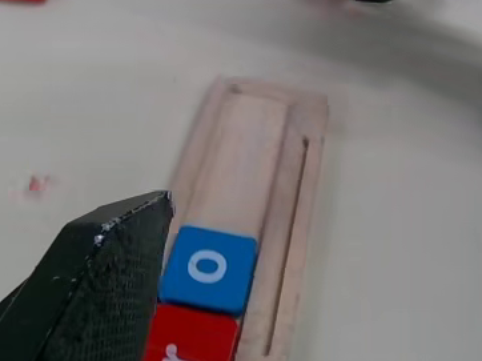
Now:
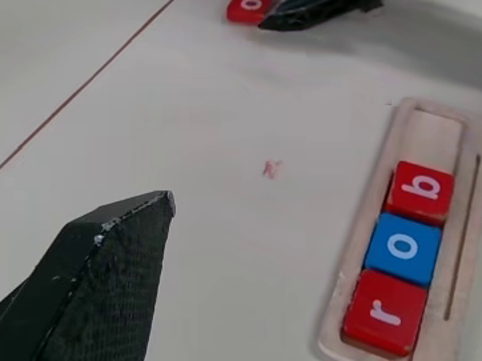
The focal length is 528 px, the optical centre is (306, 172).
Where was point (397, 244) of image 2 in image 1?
[200, 264]
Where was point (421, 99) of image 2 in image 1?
[239, 78]
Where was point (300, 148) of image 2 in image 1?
[79, 151]
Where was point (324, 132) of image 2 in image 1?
[113, 128]
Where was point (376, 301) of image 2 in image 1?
[170, 346]
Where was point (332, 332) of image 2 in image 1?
out of view
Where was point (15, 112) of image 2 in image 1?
out of view
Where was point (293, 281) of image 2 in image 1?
hidden
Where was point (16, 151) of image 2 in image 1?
out of view
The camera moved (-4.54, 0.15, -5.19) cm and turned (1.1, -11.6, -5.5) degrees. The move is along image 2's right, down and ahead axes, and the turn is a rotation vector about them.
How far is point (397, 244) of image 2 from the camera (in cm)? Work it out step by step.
Same point in image 1: (200, 264)
Lens distortion: small
Corrected for the turn = (200, 264) rotated by (-1.1, 11.6, 5.5) degrees = (299, 267)
Shift in x = 299 - 397 = -98 px
Pixels from centre = 299 - 306 = -7 px
Depth = (focal length · move right - pixels from centre · move ahead) / shift = (528 · (-4.54) - (-7) · (-5.19)) / (-98) = (-2397.12 - 36.33) / (-98) = -2433.45 / (-98) = 24.8 cm
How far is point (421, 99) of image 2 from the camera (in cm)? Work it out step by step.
Same point in image 1: (239, 78)
Lens distortion: small
Corrected for the turn = (239, 78) rotated by (-1.1, 11.6, 5.5) degrees = (355, 88)
Shift in x = 355 - 421 = -66 px
Pixels from centre = 355 - 306 = 49 px
Depth = (focal length · move right - pixels from centre · move ahead) / shift = (528 · (-4.54) - 49 · (-5.19)) / (-66) = (-2397.12 - (-254.31)) / (-66) = -2142.81 / (-66) = 32.5 cm
